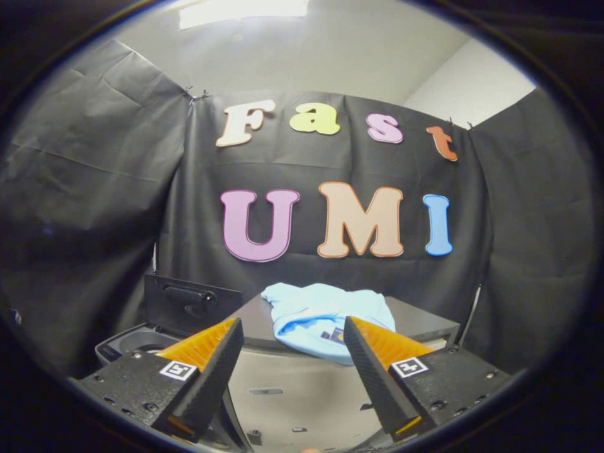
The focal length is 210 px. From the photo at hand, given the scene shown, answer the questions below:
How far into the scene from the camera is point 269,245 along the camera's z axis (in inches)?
29.11

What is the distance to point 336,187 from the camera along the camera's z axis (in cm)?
74.4

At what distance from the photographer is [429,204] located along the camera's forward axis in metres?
0.748

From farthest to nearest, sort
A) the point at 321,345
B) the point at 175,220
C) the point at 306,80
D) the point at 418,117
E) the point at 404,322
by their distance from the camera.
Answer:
the point at 306,80
the point at 418,117
the point at 175,220
the point at 404,322
the point at 321,345

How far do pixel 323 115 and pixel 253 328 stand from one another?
0.976m

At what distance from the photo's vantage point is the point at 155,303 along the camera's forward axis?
49.5 centimetres

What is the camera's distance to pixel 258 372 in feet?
0.692

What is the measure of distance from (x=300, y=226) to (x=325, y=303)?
40.8 cm

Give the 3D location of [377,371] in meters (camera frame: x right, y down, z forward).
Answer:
(0.035, 0.076, 0.067)

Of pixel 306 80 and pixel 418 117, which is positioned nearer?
pixel 418 117

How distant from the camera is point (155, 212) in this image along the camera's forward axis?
0.671 m

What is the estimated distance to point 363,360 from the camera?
0.089m

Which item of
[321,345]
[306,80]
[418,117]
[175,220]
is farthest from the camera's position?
[306,80]

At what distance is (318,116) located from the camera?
83.5 cm

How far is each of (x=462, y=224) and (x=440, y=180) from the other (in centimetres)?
25.4

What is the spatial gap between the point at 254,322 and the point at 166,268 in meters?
0.594

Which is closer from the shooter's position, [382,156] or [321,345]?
[321,345]

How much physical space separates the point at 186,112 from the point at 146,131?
1.037ft

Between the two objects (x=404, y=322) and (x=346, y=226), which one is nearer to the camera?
(x=404, y=322)

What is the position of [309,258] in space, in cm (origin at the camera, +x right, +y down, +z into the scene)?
(2.6, 12.9, 72.1)

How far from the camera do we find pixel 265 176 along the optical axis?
2.542 ft

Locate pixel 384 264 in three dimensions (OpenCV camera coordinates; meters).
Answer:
(0.304, 0.159, 0.708)

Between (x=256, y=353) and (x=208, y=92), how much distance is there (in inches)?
56.49
